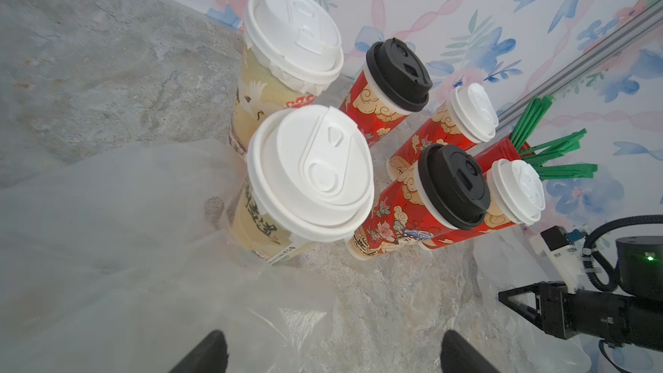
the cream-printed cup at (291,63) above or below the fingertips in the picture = above
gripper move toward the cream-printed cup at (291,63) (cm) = 3.5 left, 8.6 up and 15.4 forward
